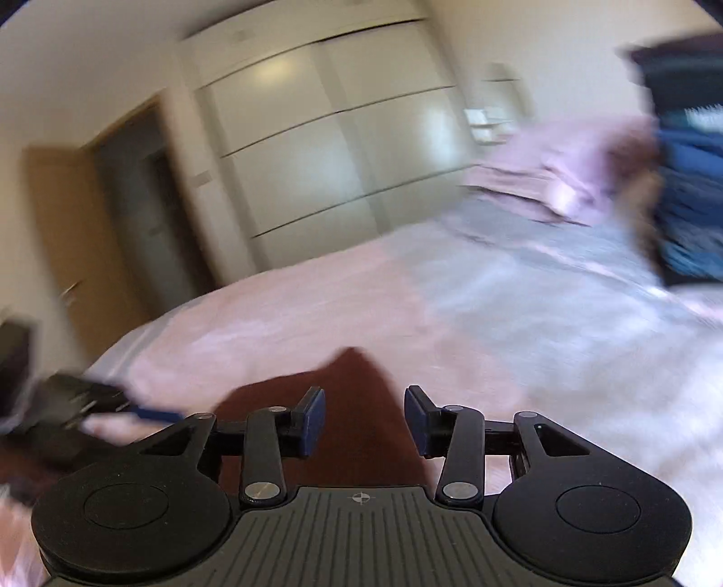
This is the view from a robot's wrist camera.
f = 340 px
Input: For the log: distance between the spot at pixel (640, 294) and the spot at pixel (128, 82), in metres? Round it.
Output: 3.09 metres
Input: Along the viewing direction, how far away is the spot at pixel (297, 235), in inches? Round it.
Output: 85 inches
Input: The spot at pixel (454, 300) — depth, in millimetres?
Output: 590 millimetres
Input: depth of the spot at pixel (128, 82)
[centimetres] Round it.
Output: 165 centimetres
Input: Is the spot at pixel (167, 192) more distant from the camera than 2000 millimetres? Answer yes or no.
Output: Yes
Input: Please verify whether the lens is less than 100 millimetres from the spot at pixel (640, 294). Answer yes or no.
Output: No
